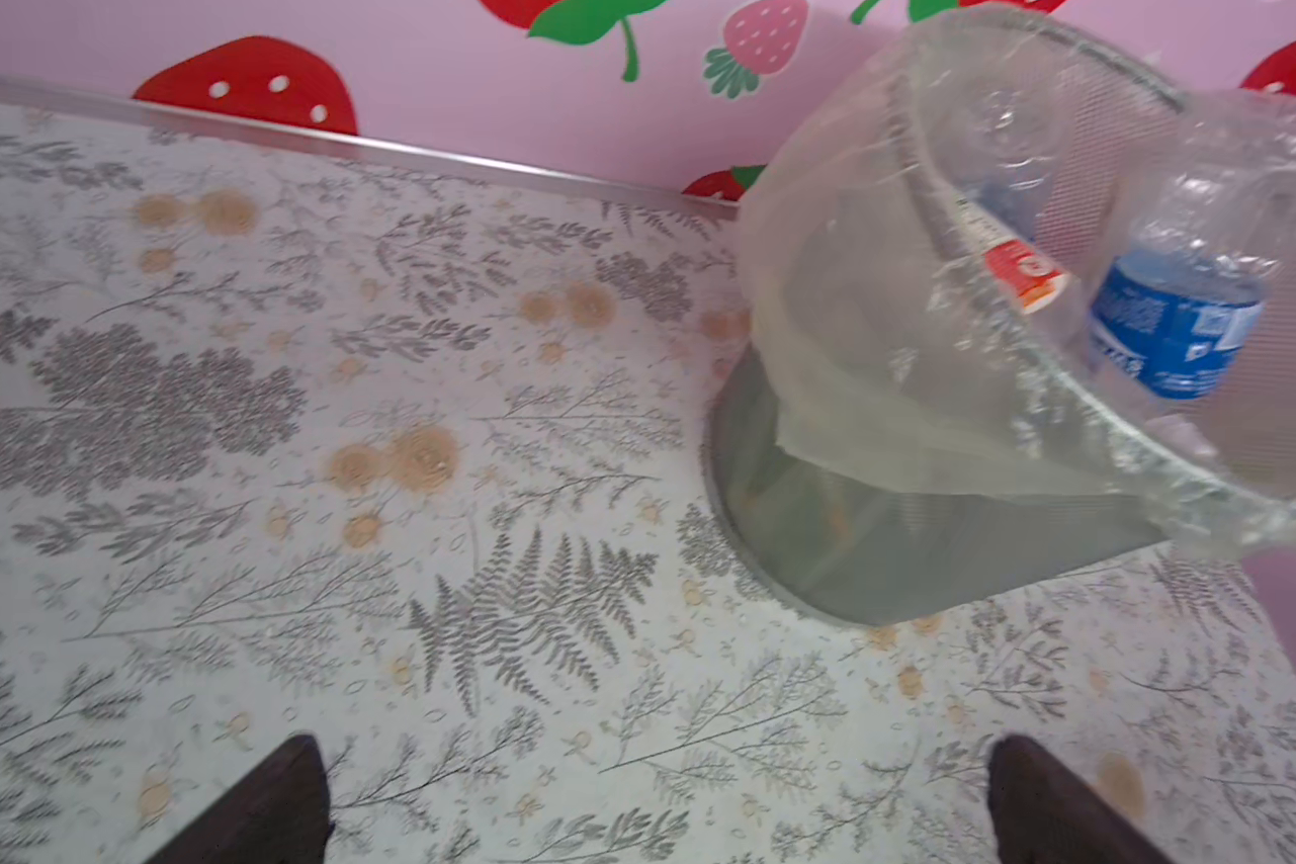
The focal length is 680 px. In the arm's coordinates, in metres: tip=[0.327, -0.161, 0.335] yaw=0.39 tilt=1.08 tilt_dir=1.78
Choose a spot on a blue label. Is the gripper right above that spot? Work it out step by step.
Blue label: pixel (1168, 336)
Where the gripper would land: (463, 846)
Gap right in the image ≈ 0.295 m
Gap up in the image ≈ 0.193 m
Image right, in the arm's axes = (cos(yaw), sin(yaw)) = (cos(0.39), sin(0.39)) = (0.925, 0.380)
Image up, in the arm's axes = (-sin(yaw), cos(yaw)) = (-0.380, 0.925)
Move = gap right * image right + gap up * image up = 0.295 * (0.925, 0.380) + 0.193 * (-0.380, 0.925) = (0.200, 0.291) m
New position = tip + move = (0.327, -0.161) + (0.200, 0.291) = (0.527, 0.130) m
Length of the move = sqrt(0.200^2 + 0.291^2) = 0.353 m
Lined up (within 0.02 m)? 0.353 >= 0.02, so no
